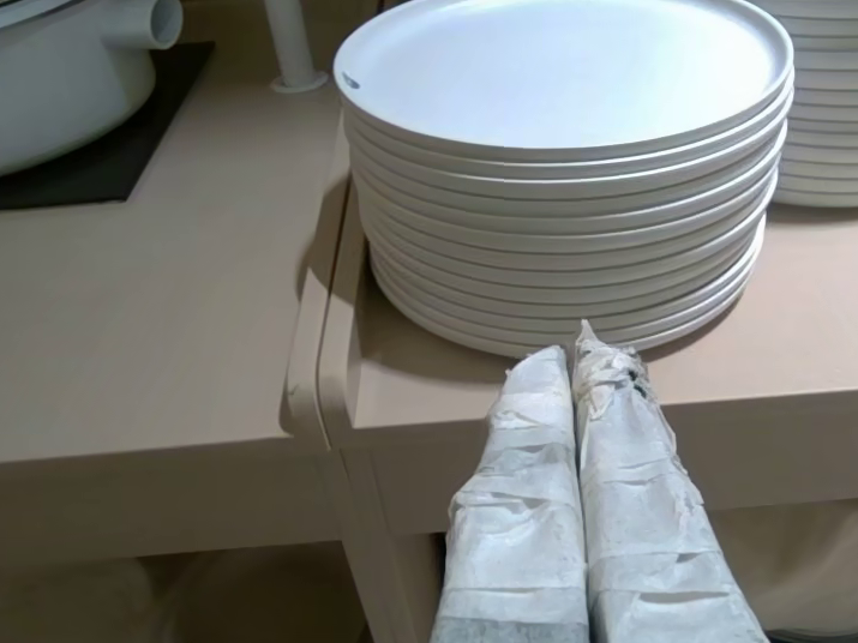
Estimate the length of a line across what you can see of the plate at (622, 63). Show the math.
True size ~ 22.9 cm
Edges: (337, 82), (790, 53)
Size in pixels = sqrt((790 - 337)**2 + (82 - 53)**2) = 454 px
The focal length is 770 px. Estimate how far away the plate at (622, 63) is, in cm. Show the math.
Depth = focal length * true size / size in pixels = 770 * 22.9 / 454 = 38.8 cm
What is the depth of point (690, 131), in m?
0.33
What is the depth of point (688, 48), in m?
0.40
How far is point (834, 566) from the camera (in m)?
0.66
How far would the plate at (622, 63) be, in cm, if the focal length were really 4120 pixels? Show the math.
Depth = focal length * true size / size in pixels = 4120 * 22.9 / 454 = 207.8 cm
